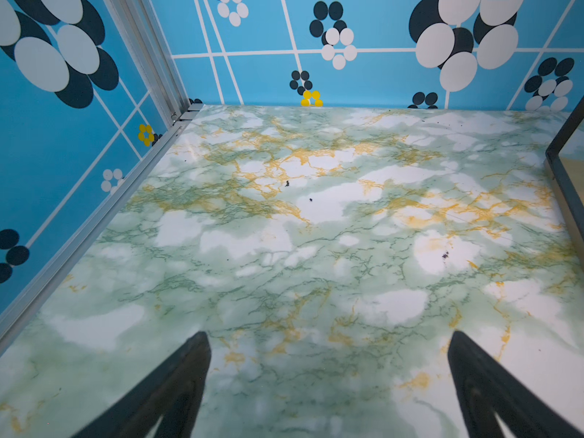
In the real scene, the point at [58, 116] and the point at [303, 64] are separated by thirty-one centimetres, point to point.
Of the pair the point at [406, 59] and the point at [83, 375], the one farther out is the point at [406, 59].
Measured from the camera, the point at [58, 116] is thirty centimetres away.
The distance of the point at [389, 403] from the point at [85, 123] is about forty-two centimetres.
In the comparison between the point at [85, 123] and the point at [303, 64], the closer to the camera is the point at [85, 123].
